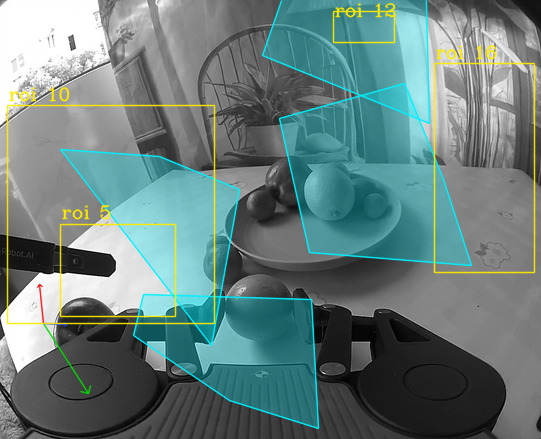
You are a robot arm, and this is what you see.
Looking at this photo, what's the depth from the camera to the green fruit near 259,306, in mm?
about 130 millimeters
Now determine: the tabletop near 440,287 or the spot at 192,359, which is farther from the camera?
the tabletop near 440,287
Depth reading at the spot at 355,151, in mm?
about 524 millimeters
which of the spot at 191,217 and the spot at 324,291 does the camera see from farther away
the spot at 191,217
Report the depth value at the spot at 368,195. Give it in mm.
about 259 millimeters
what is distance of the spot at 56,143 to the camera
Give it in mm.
about 740 millimeters
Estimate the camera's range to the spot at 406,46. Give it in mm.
about 330 millimeters
